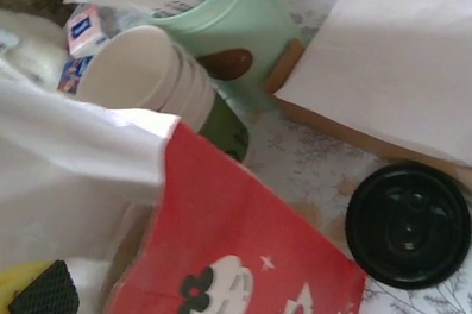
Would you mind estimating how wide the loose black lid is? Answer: 3.5 inches
